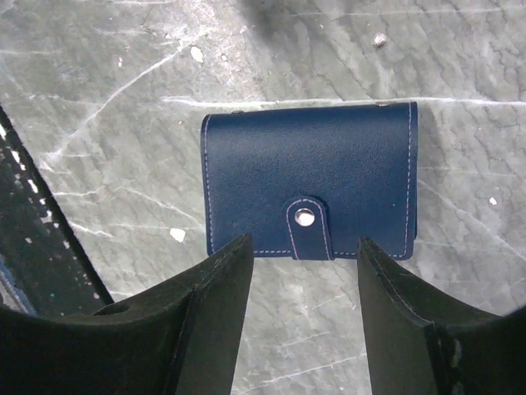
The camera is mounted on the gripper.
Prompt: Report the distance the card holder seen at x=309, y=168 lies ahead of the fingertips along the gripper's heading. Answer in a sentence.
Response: The approach depth from the fingertips to the card holder seen at x=309, y=168 is about 41 mm.

